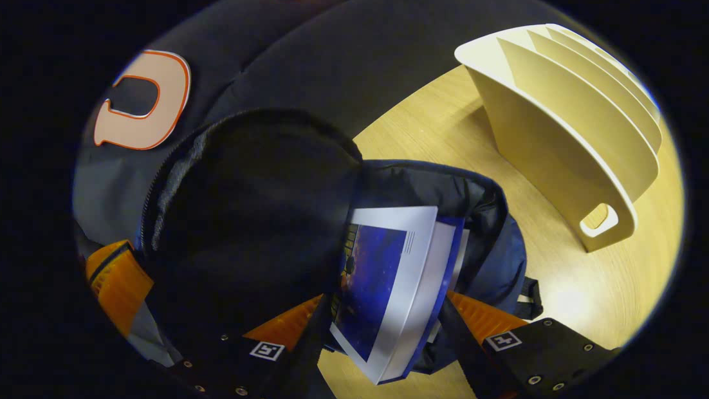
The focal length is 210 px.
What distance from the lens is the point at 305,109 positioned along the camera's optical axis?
0.28m

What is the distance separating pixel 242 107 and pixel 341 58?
0.558 feet

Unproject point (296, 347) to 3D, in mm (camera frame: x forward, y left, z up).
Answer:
(72, 31, -79)

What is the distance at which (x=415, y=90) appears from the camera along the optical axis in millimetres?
376

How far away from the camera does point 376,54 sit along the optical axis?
27.5 cm

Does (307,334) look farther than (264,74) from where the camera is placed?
No

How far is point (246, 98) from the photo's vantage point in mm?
212

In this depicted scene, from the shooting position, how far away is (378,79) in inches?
12.37

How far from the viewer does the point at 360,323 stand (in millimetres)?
122

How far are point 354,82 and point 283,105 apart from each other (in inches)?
4.99

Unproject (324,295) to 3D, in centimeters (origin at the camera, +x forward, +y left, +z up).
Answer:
(14.0, 2.4, -8.1)

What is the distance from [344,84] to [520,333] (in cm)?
37.8

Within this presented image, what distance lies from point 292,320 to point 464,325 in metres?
0.10

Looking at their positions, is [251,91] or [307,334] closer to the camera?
[307,334]

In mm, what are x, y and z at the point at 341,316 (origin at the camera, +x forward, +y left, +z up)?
(143, 13, -107)

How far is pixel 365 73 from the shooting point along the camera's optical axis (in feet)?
0.96

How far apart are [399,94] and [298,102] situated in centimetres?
21.1

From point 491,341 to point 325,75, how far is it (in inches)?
14.38

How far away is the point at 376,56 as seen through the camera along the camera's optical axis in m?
0.28

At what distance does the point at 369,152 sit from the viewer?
1.184 ft
